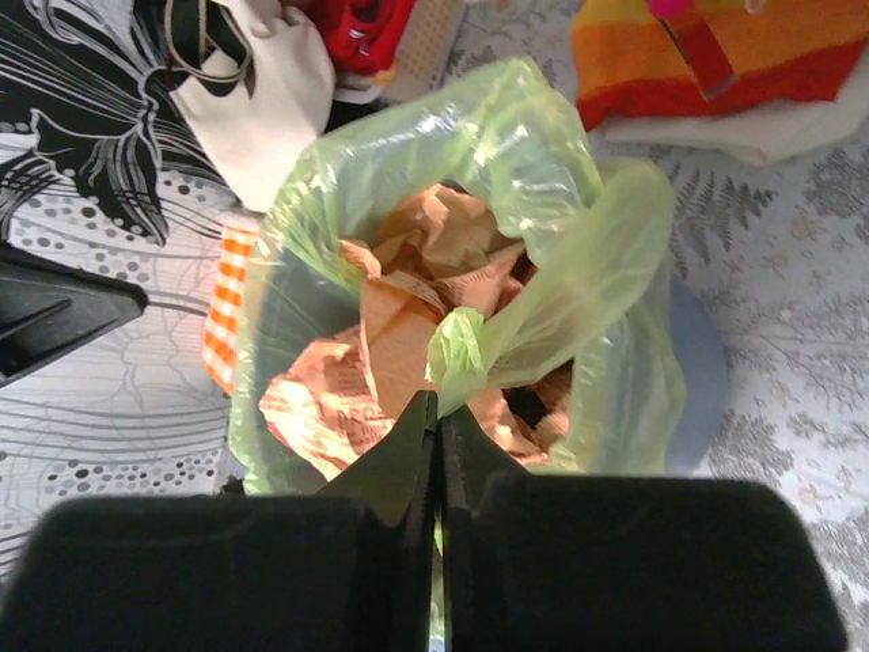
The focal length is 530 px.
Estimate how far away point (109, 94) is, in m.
0.67
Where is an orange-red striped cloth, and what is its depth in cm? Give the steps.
Pixel: (239, 231)
Edge pixels: (215, 381), (241, 218)
Size in pixels = √((241 − 215)² + (381 − 218)²) = 165 px
Physical size ≈ 23.7 cm
Distance from the camera = focal length × physical size ÷ size in pixels = 530 × 23.7 ÷ 165 = 76.1 cm
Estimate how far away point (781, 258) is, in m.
0.38
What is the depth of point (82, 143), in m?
0.66
